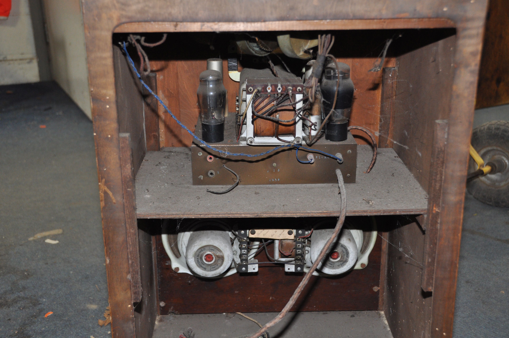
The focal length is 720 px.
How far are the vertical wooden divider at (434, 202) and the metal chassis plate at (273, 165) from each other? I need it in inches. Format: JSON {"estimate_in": 10}
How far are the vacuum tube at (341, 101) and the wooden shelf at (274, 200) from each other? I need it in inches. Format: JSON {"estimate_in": 8}
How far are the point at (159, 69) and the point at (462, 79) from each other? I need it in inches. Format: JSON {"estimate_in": 22}
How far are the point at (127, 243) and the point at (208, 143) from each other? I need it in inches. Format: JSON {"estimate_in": 8}
